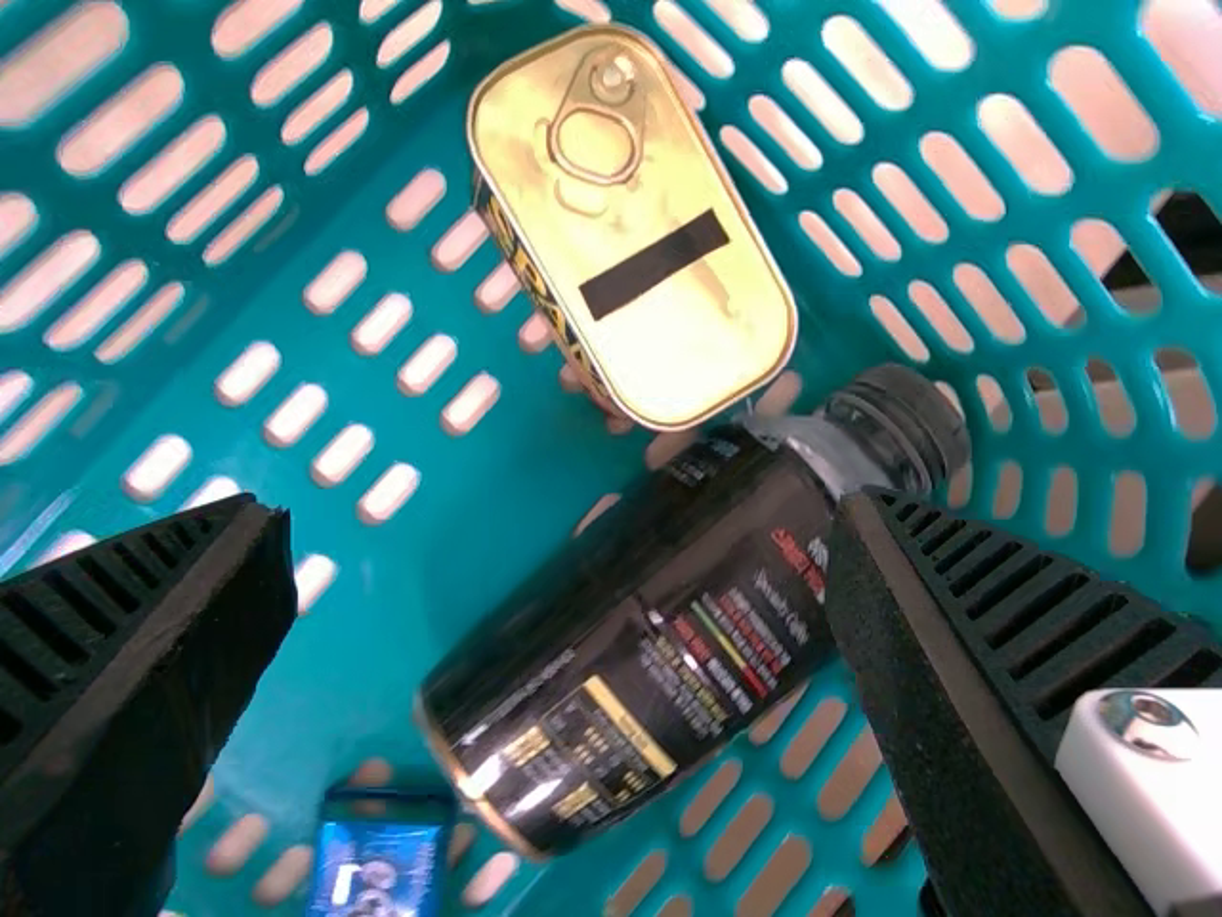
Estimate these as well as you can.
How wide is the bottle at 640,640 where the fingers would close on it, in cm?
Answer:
Best guess: 6.8 cm.
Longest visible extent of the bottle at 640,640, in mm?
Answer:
It's 163 mm long.
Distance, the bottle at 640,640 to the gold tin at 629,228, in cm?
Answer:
Roughly 10.4 cm.
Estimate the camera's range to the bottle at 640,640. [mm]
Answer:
Depth: 181 mm.
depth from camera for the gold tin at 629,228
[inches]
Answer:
About 7.6 in.
